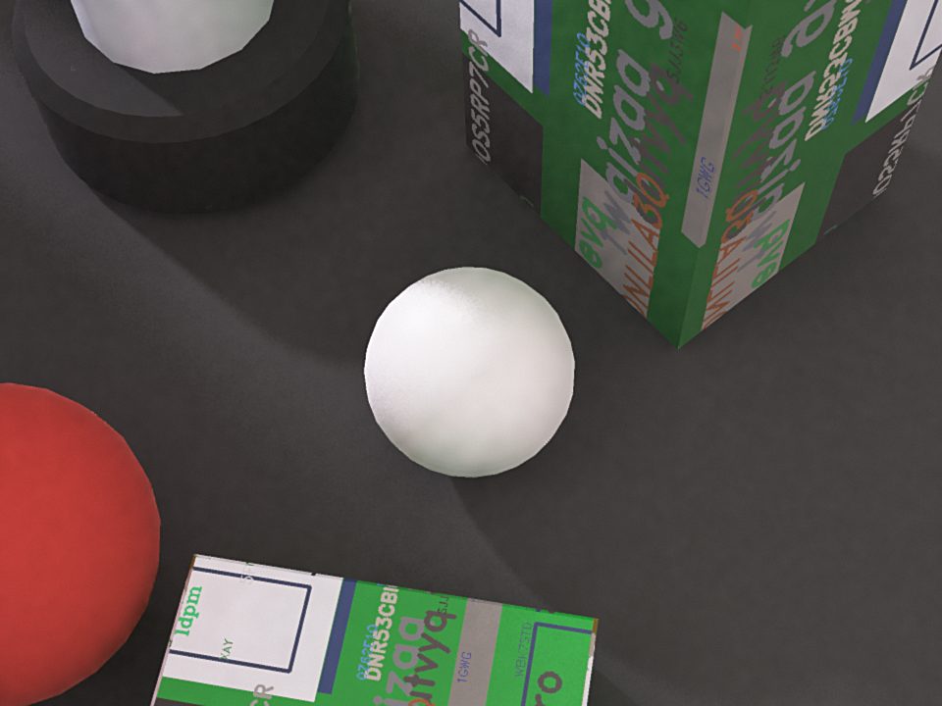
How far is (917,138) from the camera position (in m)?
0.340

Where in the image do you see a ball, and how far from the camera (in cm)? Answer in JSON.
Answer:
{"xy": [469, 372], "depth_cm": 26.6}

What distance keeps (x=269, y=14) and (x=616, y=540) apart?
0.141 meters

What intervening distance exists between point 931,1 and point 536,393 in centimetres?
10.6

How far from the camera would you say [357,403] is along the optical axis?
0.309 meters

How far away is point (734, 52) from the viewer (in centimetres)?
22.8

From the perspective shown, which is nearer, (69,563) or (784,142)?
(69,563)

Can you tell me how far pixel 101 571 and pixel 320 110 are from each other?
125 millimetres

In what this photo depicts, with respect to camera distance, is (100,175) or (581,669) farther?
(100,175)

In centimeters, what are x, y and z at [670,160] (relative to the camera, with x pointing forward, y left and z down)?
(26.5, -3.8, -3.6)

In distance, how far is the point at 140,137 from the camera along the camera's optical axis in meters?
0.306

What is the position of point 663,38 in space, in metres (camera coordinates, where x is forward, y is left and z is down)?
(0.243, -0.033, -0.054)

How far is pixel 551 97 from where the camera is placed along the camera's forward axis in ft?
0.951

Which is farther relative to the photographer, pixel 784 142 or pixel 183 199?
pixel 183 199

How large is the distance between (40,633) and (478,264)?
132mm

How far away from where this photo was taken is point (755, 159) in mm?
264

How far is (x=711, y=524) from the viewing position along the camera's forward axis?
0.293 meters

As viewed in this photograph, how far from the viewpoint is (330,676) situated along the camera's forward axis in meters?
0.250
